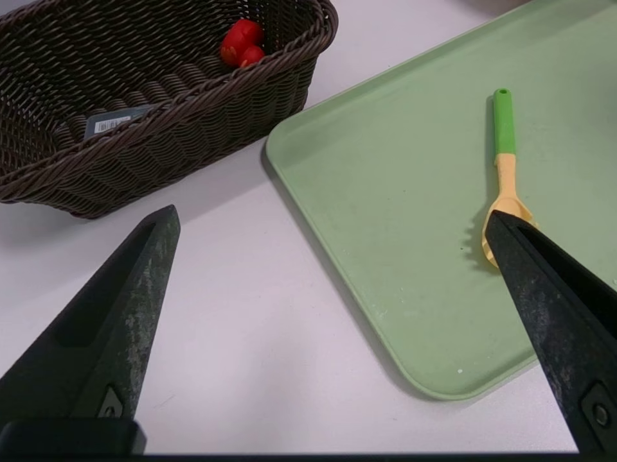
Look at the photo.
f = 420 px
| the point at x=60, y=355 range from camera | 3 inches |
| the green handle distance to camera | 13 inches |
| viewer distance to the green tray at x=403, y=256 | 12 inches |
| nearer of the point at x=491, y=90 and the point at x=613, y=392 | the point at x=613, y=392 |
